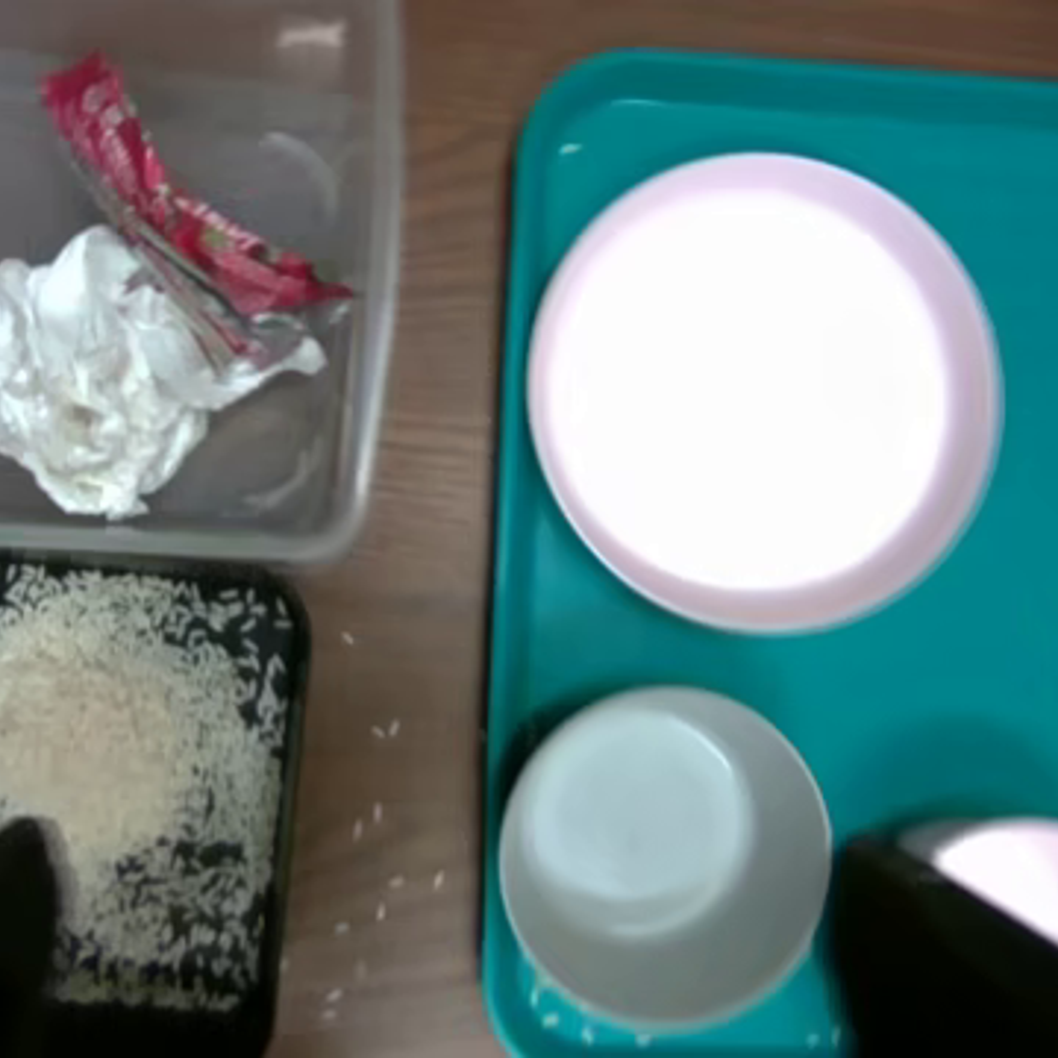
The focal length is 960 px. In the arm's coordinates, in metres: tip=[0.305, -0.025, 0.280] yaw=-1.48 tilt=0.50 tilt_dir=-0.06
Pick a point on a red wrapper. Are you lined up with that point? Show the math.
Red wrapper: at (265, 280)
Where the gripper would land: (383, 644)
Gap right in the picture ≈ -0.045 m
Gap up in the picture ≈ 0.133 m
Picture right, in the arm's axes = (cos(yaw), sin(yaw)) = (cos(-1.48), sin(-1.48)) = (0.091, -0.996)
Picture up, in the arm's axes = (-sin(yaw), cos(yaw)) = (0.996, 0.091)
Move = gap right × picture right + gap up × picture up = -0.045 × (0.091, -0.996) + 0.133 × (0.996, 0.091) = (0.128, 0.057) m
Target = tip + move = (0.305, -0.025) + (0.128, 0.057) = (0.433, 0.032) m
Length of the move = √(0.128² + 0.057²) = 0.140 m
Lined up (within 0.02 m)? 0.140 ≥ 0.02, so no
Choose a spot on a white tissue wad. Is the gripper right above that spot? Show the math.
White tissue wad: at (83, 365)
Where the gripper would land: (383, 644)
Gap right in the picture ≈ -0.104 m
Gap up in the picture ≈ 0.097 m
Picture right, in the arm's axes = (cos(yaw), sin(yaw)) = (cos(-1.48), sin(-1.48)) = (0.091, -0.996)
Picture up, in the arm's axes = (-sin(yaw), cos(yaw)) = (0.996, 0.091)
Move = gap right × picture right + gap up × picture up = -0.104 × (0.091, -0.996) + 0.097 × (0.996, 0.091) = (0.087, 0.112) m
Target = tip + move = (0.305, -0.025) + (0.087, 0.112) = (0.392, 0.087) m
Length of the move = √(0.087² + 0.112²) = 0.142 m
Lined up (within 0.02 m)? 0.142 ≥ 0.02, so no
